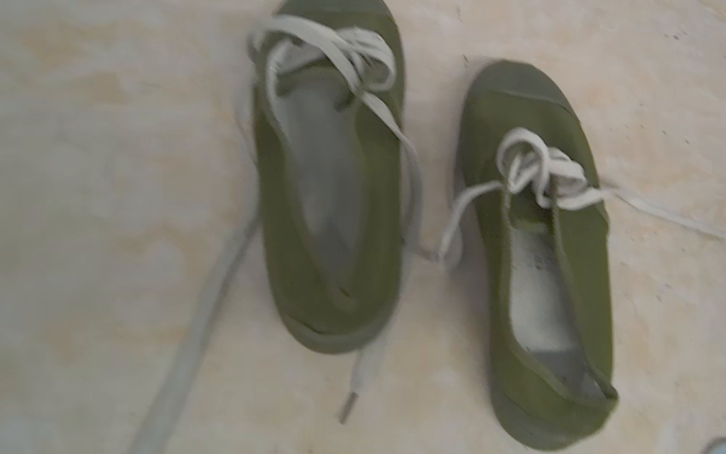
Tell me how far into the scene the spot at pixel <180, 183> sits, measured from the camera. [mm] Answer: 344 mm
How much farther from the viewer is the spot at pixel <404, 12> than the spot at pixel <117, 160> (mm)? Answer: 71 mm
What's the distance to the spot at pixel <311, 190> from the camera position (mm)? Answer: 288 mm
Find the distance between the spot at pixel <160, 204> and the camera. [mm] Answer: 339 mm
